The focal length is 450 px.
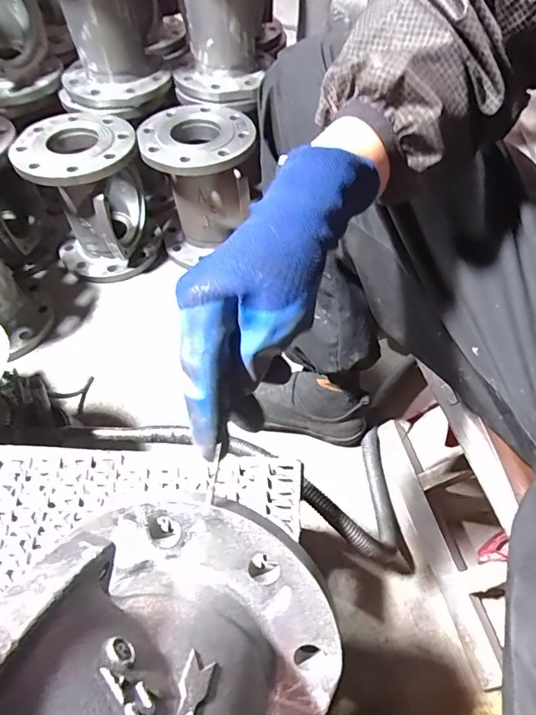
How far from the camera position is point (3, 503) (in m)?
0.41

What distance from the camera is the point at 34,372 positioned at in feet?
2.44

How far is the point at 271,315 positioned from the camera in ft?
0.77

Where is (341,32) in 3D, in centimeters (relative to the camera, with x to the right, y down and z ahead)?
(12.6, -55.5, 77.5)

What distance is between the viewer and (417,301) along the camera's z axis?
1.284ft

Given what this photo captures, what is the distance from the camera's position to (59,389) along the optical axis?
732mm

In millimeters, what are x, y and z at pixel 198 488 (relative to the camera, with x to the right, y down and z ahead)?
(-64, 120, 415)

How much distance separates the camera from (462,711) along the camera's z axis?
47.0 cm

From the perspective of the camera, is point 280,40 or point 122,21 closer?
point 122,21

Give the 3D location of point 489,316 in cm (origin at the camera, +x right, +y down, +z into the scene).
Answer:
(17.0, -3.1, 34.3)

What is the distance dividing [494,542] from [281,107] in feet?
1.84

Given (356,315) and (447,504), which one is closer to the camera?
(356,315)

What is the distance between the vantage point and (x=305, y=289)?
0.790 ft

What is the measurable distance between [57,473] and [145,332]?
0.42 meters

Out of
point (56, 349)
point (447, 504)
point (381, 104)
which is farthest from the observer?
point (56, 349)

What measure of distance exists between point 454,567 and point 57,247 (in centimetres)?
86.1

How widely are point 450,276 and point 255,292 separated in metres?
0.19

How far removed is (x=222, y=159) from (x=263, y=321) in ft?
1.91

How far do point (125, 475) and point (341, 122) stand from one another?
343 millimetres

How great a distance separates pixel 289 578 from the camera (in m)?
0.26

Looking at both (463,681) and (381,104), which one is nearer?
(381,104)

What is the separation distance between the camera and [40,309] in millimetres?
801

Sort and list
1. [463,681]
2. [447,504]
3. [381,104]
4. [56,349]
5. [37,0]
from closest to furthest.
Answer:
1. [381,104]
2. [463,681]
3. [447,504]
4. [56,349]
5. [37,0]
